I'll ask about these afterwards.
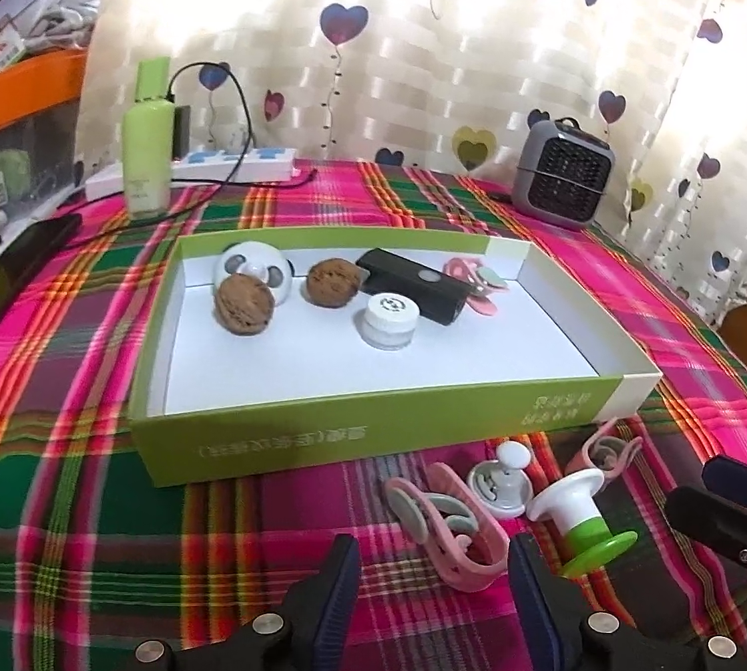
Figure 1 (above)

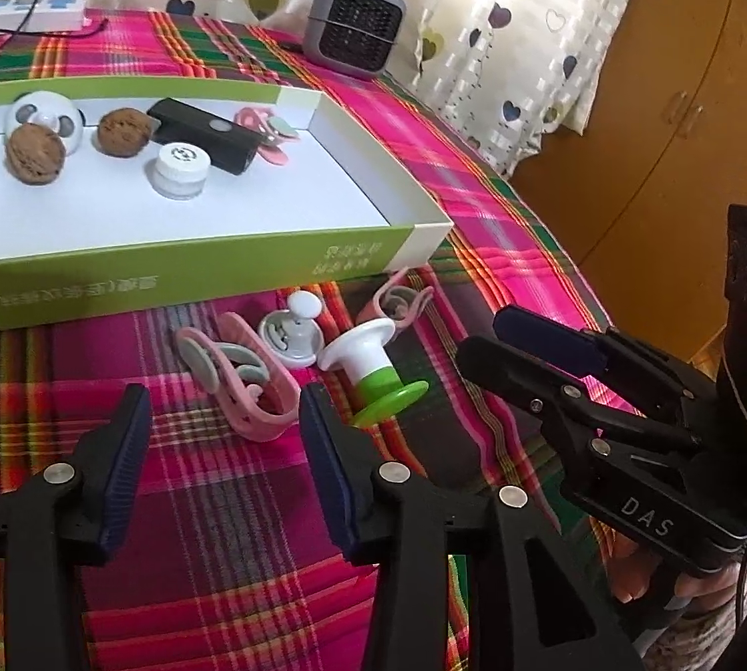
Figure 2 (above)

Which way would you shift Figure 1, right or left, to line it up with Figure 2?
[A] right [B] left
B
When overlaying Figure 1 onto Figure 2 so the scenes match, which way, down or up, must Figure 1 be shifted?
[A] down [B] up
B
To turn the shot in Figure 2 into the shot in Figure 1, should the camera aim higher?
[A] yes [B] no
A
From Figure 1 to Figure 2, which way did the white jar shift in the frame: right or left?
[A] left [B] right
A
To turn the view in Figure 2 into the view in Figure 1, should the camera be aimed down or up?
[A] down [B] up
B
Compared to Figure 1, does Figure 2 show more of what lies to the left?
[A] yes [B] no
B
